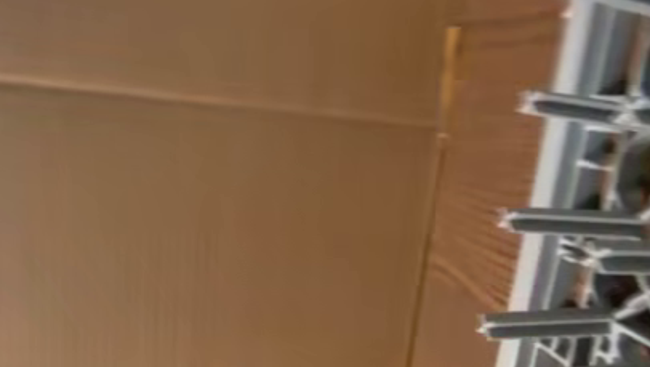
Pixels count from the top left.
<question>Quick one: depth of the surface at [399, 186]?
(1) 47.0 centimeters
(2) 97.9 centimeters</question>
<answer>1</answer>
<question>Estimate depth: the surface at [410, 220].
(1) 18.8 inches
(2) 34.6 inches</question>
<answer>1</answer>
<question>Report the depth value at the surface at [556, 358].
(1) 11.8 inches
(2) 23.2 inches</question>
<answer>1</answer>
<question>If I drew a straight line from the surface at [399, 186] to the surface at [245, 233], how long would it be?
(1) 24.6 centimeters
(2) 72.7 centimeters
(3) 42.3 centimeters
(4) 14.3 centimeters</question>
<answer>4</answer>
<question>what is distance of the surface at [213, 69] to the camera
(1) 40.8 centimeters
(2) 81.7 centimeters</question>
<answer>1</answer>
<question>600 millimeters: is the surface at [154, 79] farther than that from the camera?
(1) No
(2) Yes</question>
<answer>1</answer>
